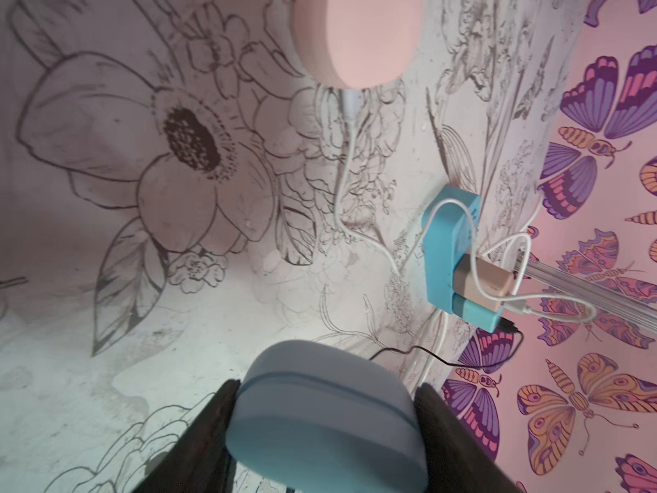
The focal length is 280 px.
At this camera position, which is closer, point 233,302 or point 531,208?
point 233,302

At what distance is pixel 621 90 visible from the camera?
43.2 centimetres

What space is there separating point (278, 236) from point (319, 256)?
0.121 ft

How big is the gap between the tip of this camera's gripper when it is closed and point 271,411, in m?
0.027

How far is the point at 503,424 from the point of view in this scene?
2.115ft

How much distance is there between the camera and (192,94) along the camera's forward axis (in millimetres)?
94

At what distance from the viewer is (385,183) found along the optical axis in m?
0.194

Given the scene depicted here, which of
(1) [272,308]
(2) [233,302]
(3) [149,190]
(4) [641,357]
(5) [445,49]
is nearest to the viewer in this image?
(3) [149,190]

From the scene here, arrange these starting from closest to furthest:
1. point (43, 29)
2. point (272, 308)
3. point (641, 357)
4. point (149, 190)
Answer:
point (43, 29) → point (149, 190) → point (272, 308) → point (641, 357)

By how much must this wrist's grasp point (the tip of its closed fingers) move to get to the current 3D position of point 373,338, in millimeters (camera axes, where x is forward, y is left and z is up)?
(186, -45, -38)

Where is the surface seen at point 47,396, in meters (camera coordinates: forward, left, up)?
(0.098, 0.099, -0.049)

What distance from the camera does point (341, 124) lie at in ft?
0.475

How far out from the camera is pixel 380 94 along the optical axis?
15.7cm

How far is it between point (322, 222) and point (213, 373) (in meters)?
0.097

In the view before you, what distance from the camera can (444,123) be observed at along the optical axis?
0.219m

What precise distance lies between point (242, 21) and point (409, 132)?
12.8 centimetres

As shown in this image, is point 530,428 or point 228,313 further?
point 530,428

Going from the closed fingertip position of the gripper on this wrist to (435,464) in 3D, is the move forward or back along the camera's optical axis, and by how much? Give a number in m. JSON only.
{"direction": "back", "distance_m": 0.017}

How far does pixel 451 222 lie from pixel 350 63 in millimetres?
174

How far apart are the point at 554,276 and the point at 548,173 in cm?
31.7

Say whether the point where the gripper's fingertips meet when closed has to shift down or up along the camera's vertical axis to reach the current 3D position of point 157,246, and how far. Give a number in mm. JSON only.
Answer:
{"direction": "up", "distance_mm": 49}

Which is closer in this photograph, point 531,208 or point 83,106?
point 83,106

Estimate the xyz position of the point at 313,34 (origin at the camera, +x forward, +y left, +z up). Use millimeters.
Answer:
(97, 5, 71)

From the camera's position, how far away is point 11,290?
81 mm

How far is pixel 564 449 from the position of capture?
1.921ft

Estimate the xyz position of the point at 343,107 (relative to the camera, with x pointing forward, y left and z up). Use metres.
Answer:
(0.134, -0.007, 0.064)

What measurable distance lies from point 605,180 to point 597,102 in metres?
0.157
